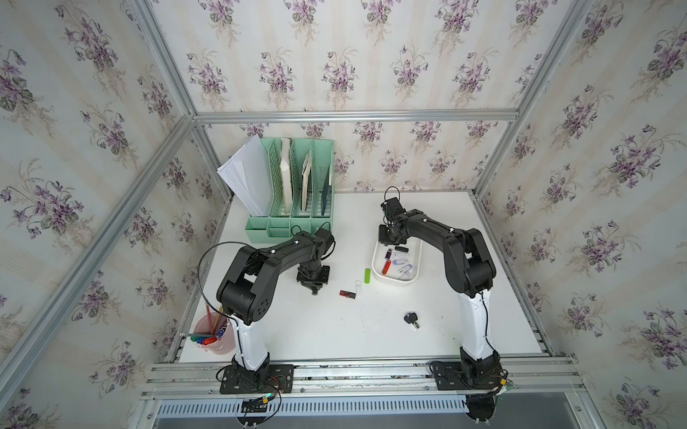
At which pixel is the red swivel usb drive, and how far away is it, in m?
(350, 295), 0.905 m
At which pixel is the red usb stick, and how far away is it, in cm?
(385, 270), 96.2 cm
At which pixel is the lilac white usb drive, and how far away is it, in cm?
(409, 267), 97.1 cm
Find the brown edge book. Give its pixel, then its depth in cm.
(306, 176), 100.0 cm
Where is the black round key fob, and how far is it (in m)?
(411, 318), 0.830 m
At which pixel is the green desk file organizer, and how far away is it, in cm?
(301, 177), 101.3 cm
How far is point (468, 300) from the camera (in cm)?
59.0
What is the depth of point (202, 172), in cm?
106.5
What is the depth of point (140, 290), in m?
0.739
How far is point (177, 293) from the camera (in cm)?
87.9
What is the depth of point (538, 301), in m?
0.917
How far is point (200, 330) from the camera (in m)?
0.752
